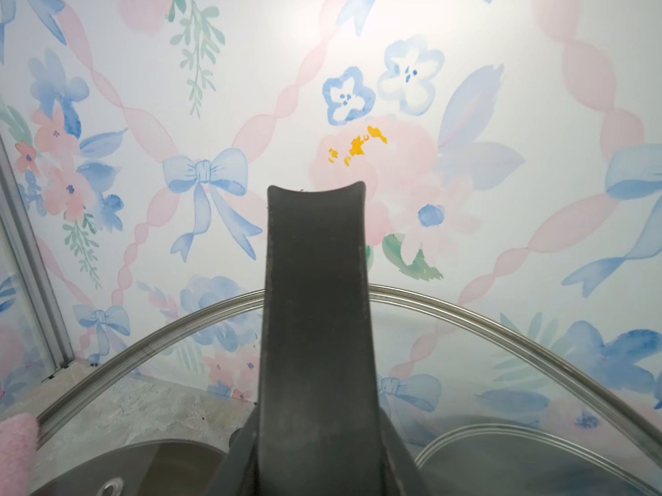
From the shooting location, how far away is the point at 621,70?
0.306 meters

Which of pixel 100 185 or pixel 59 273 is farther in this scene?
pixel 59 273

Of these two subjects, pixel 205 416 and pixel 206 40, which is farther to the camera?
pixel 205 416

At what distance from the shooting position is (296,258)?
99 mm

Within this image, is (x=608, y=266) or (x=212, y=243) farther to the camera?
(x=212, y=243)

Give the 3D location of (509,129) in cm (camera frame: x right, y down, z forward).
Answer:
(20.0, -12.4, 34.3)

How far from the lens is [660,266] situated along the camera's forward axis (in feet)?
1.131

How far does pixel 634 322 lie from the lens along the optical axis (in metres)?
0.367

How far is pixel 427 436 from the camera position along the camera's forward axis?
1.581 ft

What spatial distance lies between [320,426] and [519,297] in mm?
401

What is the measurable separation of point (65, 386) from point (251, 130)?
57.1cm

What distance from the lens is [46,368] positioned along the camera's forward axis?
616 mm

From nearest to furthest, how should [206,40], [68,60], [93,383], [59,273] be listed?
1. [93,383]
2. [206,40]
3. [68,60]
4. [59,273]

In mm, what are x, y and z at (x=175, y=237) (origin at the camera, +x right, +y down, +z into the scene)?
(-258, -17, 488)

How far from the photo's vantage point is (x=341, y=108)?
0.377 meters

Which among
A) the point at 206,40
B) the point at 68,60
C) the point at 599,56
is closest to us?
the point at 599,56

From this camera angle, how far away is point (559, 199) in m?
0.350

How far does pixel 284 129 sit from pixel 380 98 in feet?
0.422

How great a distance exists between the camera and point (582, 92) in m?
0.319

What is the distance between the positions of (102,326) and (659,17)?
899 millimetres

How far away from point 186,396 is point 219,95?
0.478 metres

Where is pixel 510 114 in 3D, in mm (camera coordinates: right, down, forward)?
(198, -138, 338)

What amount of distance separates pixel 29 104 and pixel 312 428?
68.2cm
